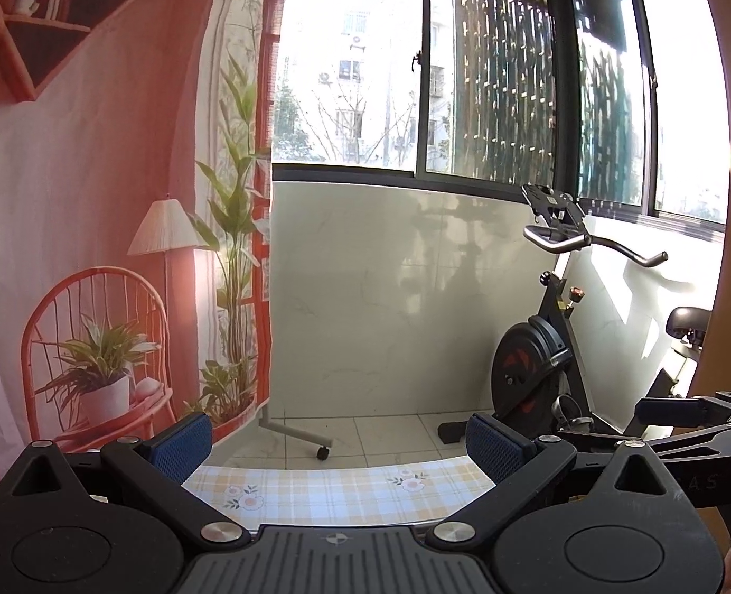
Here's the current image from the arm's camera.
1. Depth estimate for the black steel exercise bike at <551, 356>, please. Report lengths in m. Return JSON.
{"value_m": 1.262}
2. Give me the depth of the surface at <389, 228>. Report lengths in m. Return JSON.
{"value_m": 1.537}
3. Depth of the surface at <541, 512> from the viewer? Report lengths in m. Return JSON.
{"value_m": 0.061}
